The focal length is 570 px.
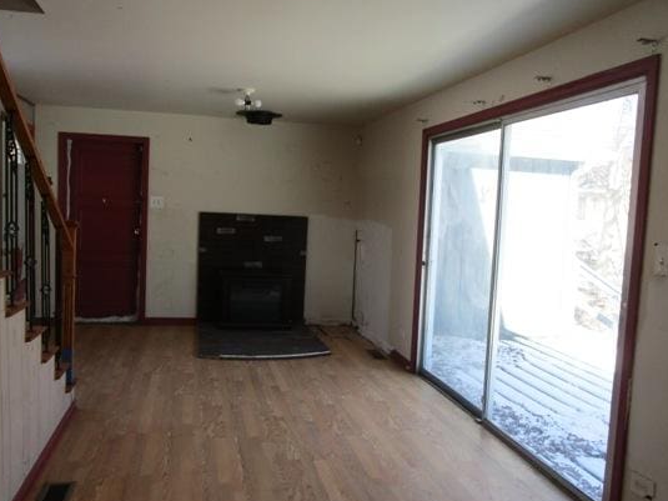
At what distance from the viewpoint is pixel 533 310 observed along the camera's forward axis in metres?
3.48

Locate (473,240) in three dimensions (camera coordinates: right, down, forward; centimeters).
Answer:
(101, -7, 413)

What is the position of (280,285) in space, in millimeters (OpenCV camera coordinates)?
(-580, 379, 6211)

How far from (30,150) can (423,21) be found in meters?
2.03

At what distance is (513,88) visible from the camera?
348 cm

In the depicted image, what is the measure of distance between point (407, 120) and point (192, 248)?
282cm

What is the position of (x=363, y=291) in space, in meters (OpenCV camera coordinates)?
(0.34, 0.46, 6.42)

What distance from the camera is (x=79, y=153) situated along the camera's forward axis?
20.4 ft

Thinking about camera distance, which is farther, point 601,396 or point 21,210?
point 21,210

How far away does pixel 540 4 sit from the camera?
2.58m

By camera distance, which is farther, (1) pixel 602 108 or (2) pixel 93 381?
(2) pixel 93 381

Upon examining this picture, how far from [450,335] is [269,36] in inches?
101

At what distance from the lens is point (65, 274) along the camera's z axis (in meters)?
3.56

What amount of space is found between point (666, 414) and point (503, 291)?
1.46 metres

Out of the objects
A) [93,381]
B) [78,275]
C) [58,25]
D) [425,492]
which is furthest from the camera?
[78,275]

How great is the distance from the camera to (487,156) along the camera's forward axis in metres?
3.96

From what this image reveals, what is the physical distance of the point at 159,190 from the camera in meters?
6.33

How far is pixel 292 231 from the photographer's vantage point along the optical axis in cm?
665

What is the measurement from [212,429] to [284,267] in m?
3.29

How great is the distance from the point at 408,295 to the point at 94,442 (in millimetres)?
2808

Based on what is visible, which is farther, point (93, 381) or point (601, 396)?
point (93, 381)

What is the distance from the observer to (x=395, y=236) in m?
5.47

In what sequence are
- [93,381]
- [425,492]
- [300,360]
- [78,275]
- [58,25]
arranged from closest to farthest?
[425,492], [58,25], [93,381], [300,360], [78,275]
